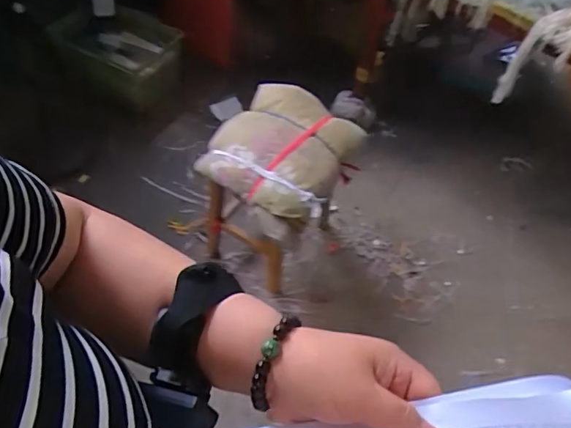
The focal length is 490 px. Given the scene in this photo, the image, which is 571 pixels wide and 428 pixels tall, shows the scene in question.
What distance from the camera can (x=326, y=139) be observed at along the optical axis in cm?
134.4

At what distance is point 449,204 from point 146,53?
5.004ft

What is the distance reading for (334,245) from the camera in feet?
5.715

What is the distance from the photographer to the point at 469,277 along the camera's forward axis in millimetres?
1718

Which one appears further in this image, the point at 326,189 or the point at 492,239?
the point at 492,239

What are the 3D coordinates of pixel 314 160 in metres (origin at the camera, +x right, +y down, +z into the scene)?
(0.078, -0.142, 1.296)

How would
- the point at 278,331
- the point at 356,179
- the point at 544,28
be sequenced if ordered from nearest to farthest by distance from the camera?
1. the point at 278,331
2. the point at 544,28
3. the point at 356,179

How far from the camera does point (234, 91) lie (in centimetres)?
222.0

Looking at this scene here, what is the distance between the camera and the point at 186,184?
189.2 centimetres

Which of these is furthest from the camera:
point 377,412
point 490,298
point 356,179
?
point 356,179

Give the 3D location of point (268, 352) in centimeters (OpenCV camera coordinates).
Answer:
(-1.1, 8.9, 31.9)

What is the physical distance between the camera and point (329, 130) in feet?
4.400

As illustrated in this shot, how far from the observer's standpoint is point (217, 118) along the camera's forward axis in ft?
7.137

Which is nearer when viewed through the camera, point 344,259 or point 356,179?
point 344,259

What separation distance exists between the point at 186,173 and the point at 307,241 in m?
0.565

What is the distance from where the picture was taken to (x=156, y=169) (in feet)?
6.658

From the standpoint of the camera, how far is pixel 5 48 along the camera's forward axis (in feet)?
5.396

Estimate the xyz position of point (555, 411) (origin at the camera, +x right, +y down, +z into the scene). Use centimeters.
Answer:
(14.8, 10.8, 26.5)

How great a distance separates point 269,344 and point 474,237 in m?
1.660

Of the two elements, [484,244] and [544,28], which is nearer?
[544,28]

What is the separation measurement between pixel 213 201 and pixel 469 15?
1.100 meters

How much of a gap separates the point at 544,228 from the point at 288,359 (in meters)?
1.841

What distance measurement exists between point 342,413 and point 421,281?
140.7 cm
